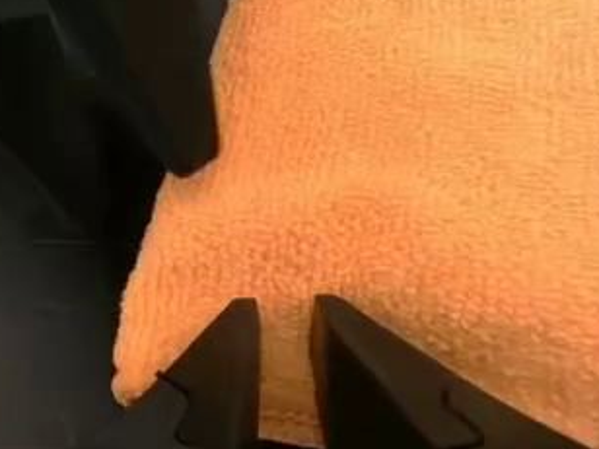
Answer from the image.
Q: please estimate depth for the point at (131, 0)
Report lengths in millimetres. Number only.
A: 104
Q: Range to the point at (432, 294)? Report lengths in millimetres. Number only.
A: 110
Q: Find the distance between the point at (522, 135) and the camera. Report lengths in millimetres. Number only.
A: 125
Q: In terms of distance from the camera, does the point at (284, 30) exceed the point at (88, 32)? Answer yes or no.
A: Yes
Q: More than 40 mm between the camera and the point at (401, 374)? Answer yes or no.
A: Yes
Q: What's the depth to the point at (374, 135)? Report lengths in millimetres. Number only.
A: 126
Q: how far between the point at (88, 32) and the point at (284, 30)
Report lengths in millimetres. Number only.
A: 49
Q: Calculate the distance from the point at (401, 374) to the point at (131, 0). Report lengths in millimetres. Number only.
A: 74
